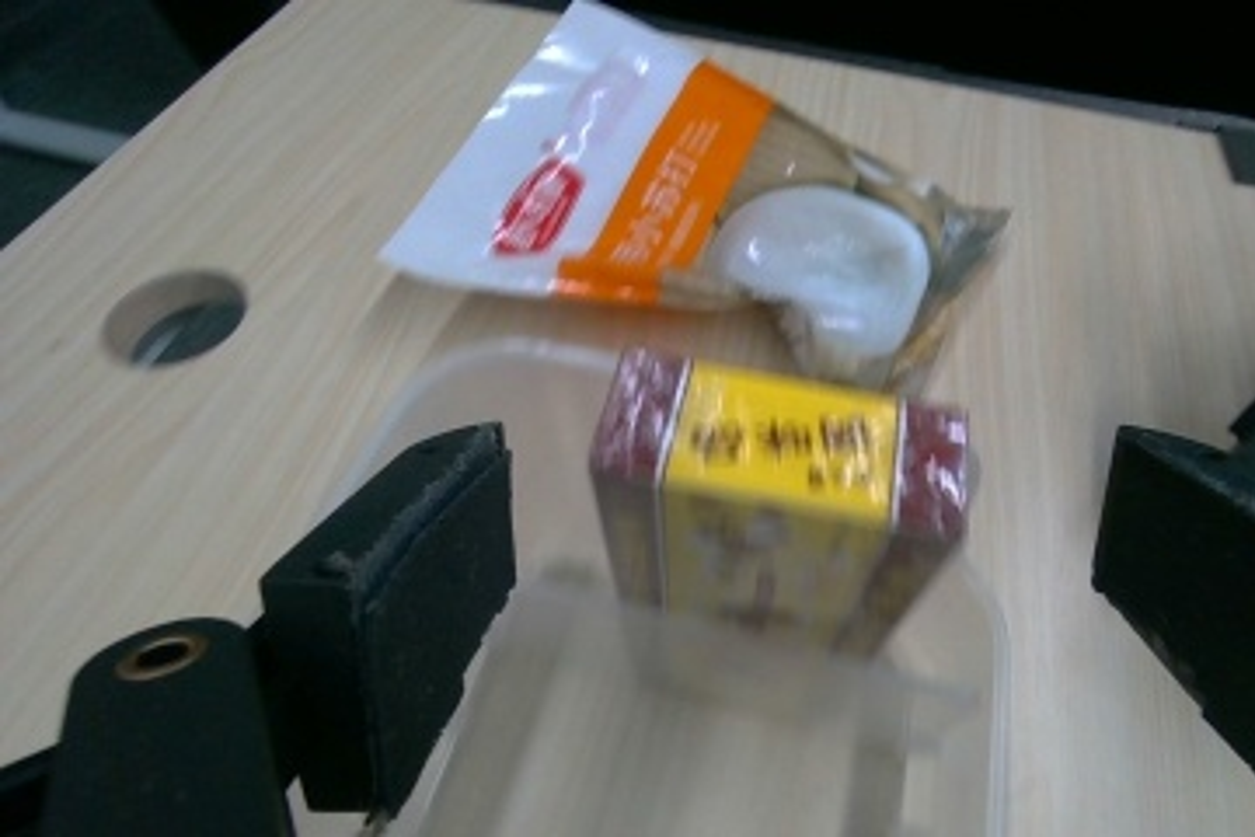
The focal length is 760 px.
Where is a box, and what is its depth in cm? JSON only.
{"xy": [779, 500], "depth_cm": 11.7}
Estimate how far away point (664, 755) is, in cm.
20.8
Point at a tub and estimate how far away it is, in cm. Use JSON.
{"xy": [942, 734], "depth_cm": 19.2}
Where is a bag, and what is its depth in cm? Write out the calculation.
Location: (681, 158)
Opposite edges: (479, 123), (926, 358)
Size in the image = sqrt((926 - 479)^2 + (358 - 123)^2) = 505 px
Actual size ≈ 19.7 cm
Distance = focal length * actual size / size in the image = 760 * 19.7 / 505 = 29.6 cm
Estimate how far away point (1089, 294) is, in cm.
32.0
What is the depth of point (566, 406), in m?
0.18
